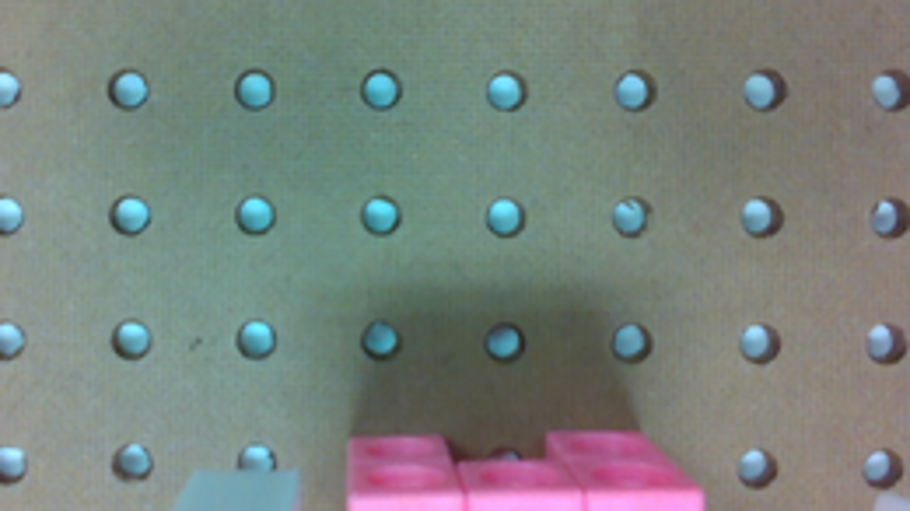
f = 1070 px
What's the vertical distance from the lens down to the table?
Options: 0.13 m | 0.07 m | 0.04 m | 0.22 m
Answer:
0.22 m
